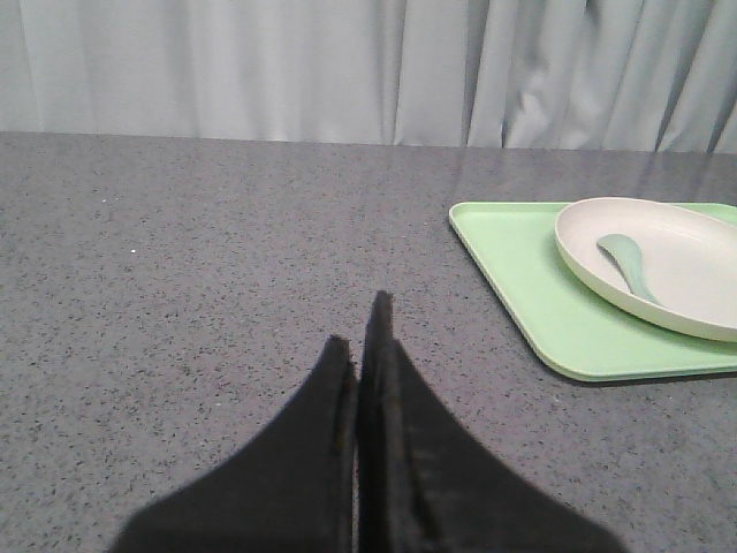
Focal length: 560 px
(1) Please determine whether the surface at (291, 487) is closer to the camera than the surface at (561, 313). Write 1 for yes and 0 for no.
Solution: 1
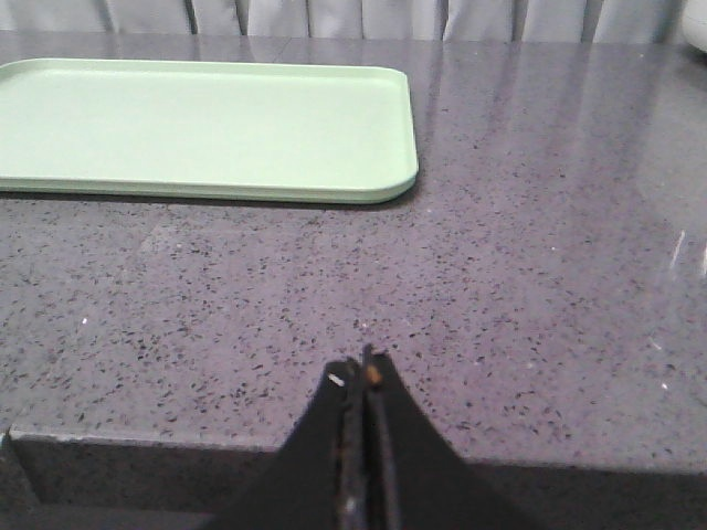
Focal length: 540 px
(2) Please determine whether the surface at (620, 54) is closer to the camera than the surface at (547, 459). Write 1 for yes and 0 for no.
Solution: 0
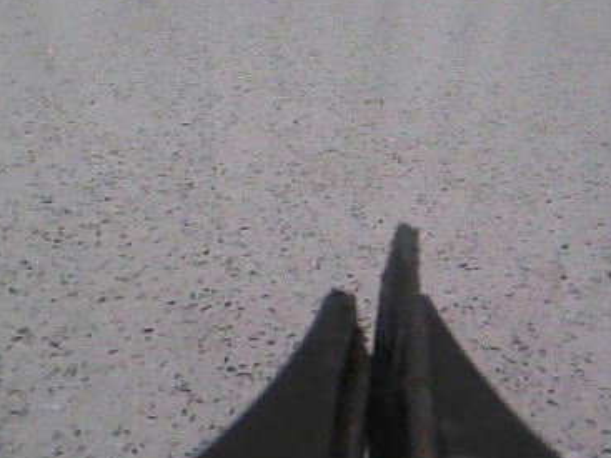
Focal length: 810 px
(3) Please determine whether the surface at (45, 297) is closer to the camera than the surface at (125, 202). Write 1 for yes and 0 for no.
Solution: 1
